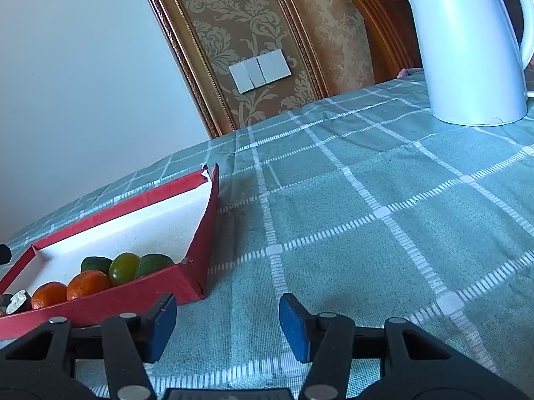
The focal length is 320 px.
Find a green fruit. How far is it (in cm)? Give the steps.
Pixel: (151, 262)
Edge pixels: (136, 268), (168, 256)
Apparent size = √((168 - 136)² + (268 - 256)²) = 34 px
Real size ≈ 2.7 cm
Depth = focal length × real size / apparent size = 320 × 2.7 / 34 = 25.4 cm
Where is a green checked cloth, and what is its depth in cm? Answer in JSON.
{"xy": [358, 204], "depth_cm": 25.5}
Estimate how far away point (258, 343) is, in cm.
17.3
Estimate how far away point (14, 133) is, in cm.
83.3
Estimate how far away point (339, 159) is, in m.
0.347
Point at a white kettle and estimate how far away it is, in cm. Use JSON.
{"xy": [474, 60], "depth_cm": 24.5}
